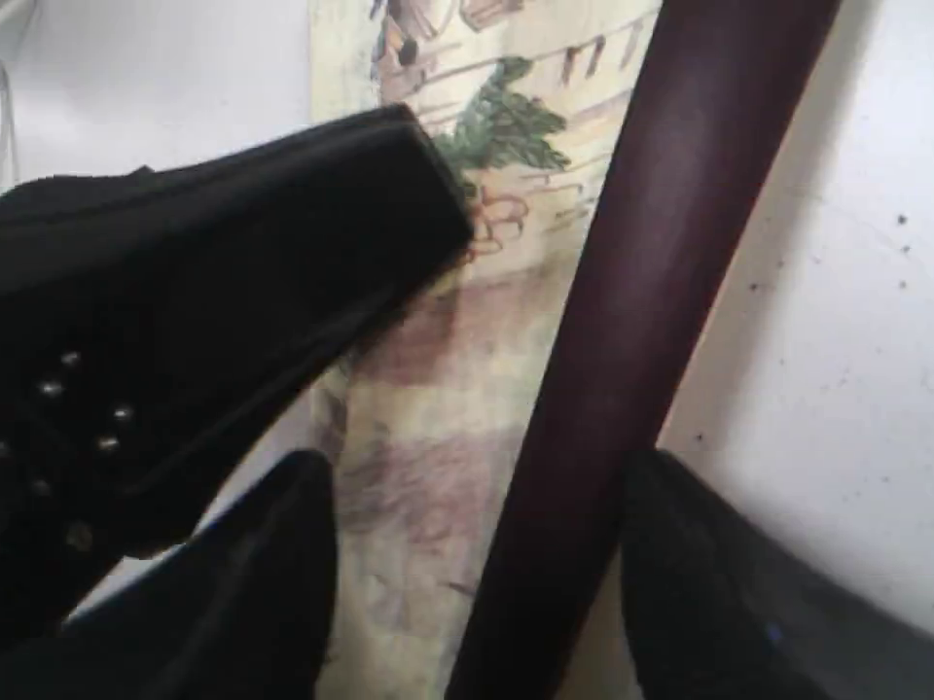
Prompt: Measure how far the dark maroon guard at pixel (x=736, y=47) is from the gripper's fingertips.
Response: 0.074 meters

